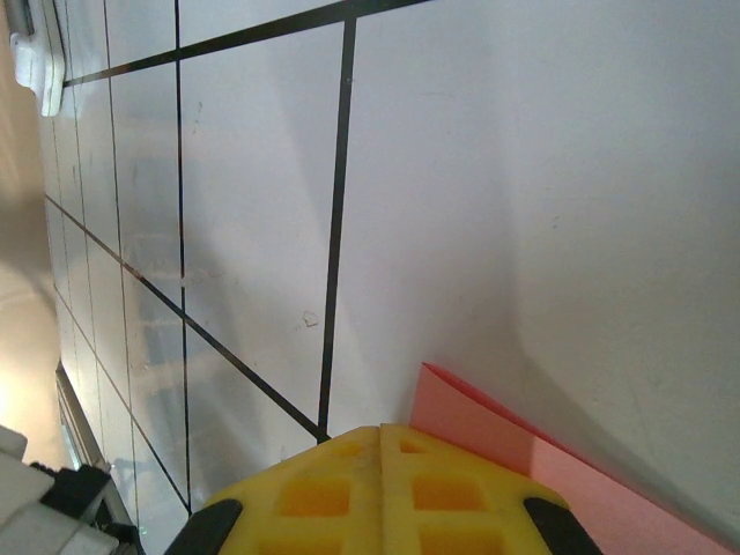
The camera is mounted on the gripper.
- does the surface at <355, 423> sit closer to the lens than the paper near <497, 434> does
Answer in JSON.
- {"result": false}
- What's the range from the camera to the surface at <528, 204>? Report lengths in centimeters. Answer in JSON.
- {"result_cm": 6.8}
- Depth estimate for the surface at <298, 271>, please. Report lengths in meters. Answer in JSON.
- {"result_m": 0.118}
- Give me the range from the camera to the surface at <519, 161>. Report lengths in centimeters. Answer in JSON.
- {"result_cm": 6.9}
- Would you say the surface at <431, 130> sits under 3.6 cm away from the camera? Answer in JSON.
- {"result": false}
